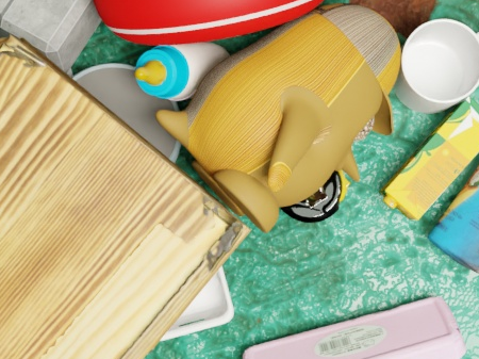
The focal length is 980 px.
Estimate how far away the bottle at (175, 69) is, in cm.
85.8
